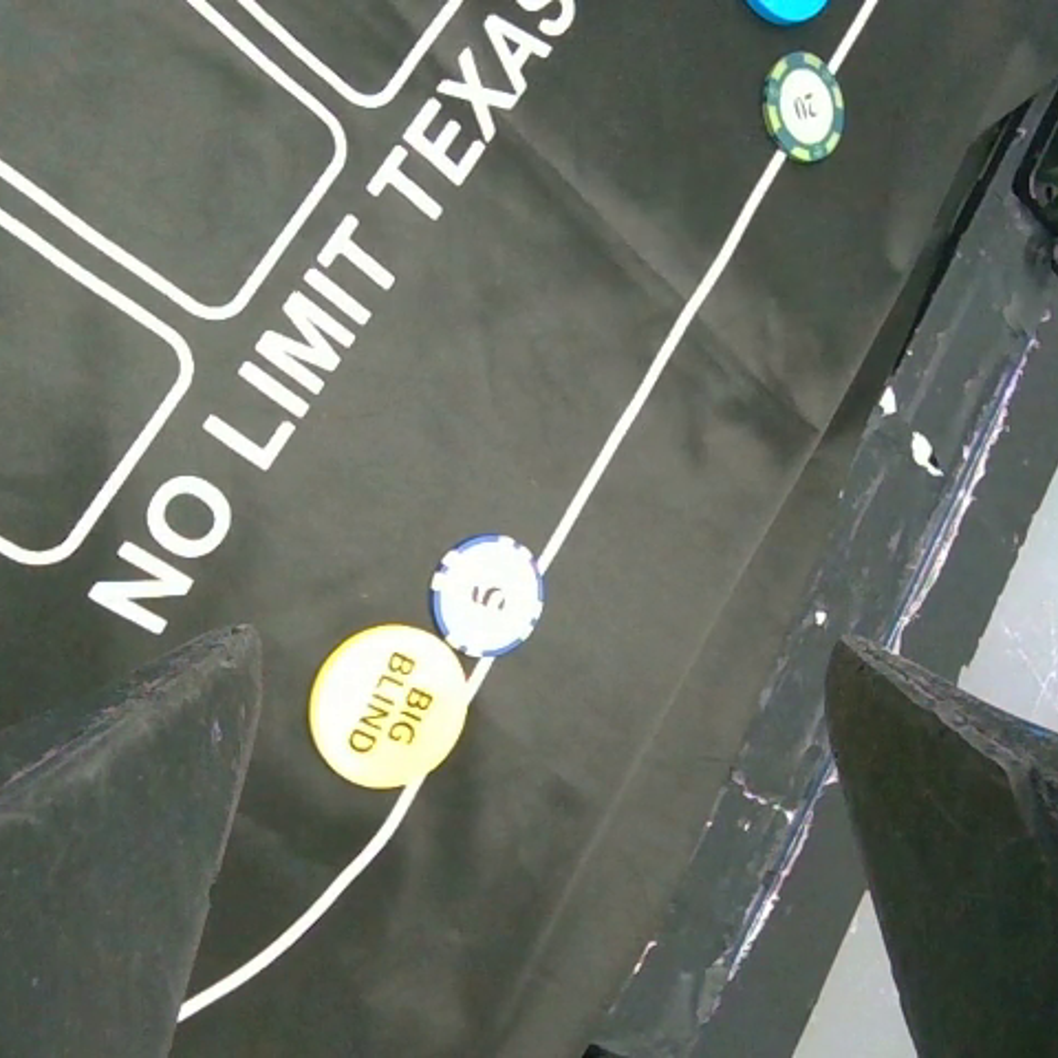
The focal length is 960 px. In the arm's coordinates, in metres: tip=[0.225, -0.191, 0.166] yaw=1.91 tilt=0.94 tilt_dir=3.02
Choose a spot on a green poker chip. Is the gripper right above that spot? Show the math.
Green poker chip: at (801, 82)
Going straight down, the gripper lands at: (276, 567)
Offset right in the image ~ 0.201 m
Offset up in the image ~ 0.175 m
Image right, in the arm's axes = (cos(yaw), sin(yaw)) = (cos(1.91), sin(1.91)) = (-0.333, 0.943)
Image up, in the arm's axes = (-sin(yaw), cos(yaw)) = (-0.943, -0.333)
Move = offset right * image right + offset up * image up = 0.201 * (-0.333, 0.943) + 0.175 * (-0.943, -0.333) = (-0.232, 0.131) m
Goal = tip + move = (0.225, -0.191) + (-0.232, 0.131) = (-0.007, -0.060) m
Distance to move = sqrt((-0.232)**2 + 0.131**2) = 0.266 m
Lined up (within 0.02 m)? 0.266 >= 0.02, so no
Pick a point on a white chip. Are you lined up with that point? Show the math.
White chip: at (490, 583)
Going straight down, the gripper lands at: (276, 567)
Offset right in the image ~ 0.069 m
Offset up in the image ~ -0.008 m
Image right, in the arm's axes = (cos(yaw), sin(yaw)) = (cos(1.91), sin(1.91)) = (-0.333, 0.943)
Image up, in the arm's axes = (-sin(yaw), cos(yaw)) = (-0.943, -0.333)
Move = offset right * image right + offset up * image up = 0.069 * (-0.333, 0.943) + (-0.008) * (-0.943, -0.333) = (-0.015, 0.068) m
Goal = tip + move = (0.225, -0.191) + (-0.015, 0.068) = (0.210, -0.123) m
Distance to move = sqrt((-0.015)**2 + 0.068**2) = 0.070 m
Lined up (within 0.02 m)? 0.070 >= 0.02, so no
